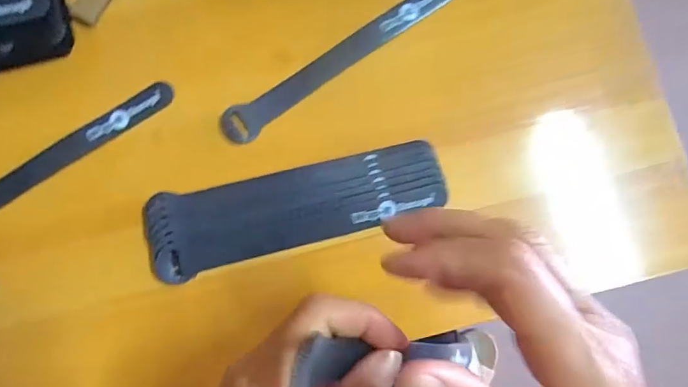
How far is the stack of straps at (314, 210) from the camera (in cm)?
31.3
